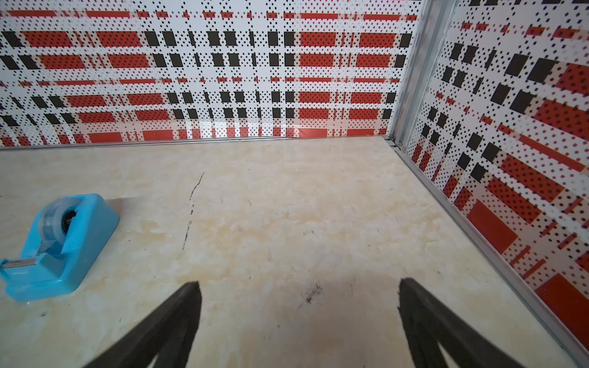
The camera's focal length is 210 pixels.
(1) Sideways, where's the blue tape dispenser seen at x=74, y=224 compared to the fingertips? Report lengths in centimeters. Round it.
Solution: Maybe 24 cm left.
(2) If the end effector travels 8 cm straight along where it's pointed, does it stop short of the blue tape dispenser seen at x=74, y=224? Answer yes or no.
Solution: Yes.
